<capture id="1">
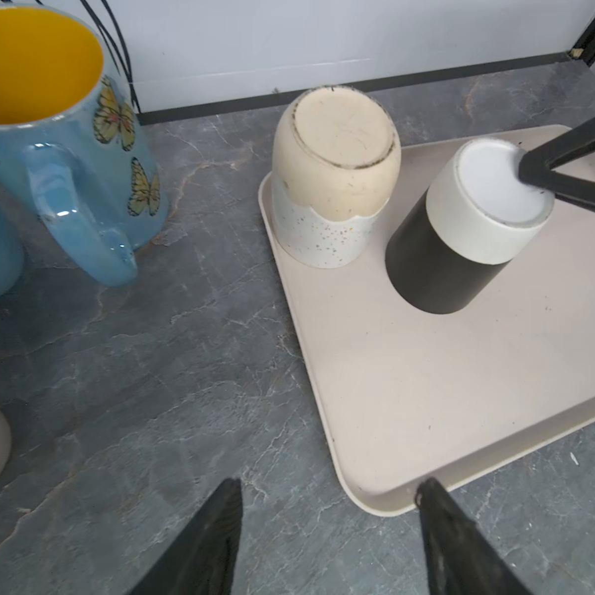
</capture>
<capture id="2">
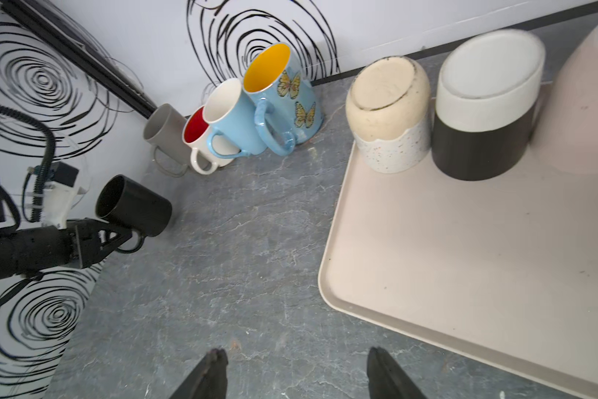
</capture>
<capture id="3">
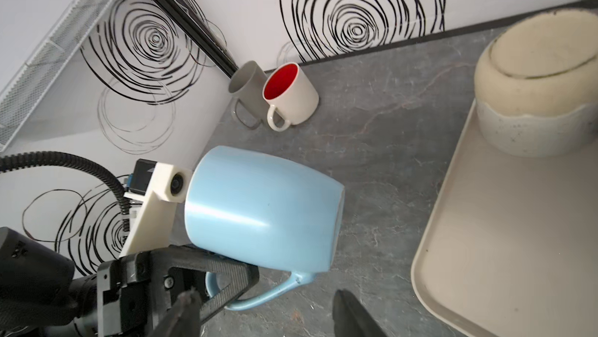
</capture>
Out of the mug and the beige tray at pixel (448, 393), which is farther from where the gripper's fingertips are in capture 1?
The mug.
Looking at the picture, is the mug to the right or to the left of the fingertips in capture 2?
Left.
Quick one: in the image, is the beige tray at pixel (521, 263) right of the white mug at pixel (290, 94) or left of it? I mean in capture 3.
Right.
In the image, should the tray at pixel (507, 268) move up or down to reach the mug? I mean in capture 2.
Up.
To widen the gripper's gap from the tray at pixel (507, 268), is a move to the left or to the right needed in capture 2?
Left.
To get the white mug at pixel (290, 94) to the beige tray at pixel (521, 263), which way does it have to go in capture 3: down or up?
Down.
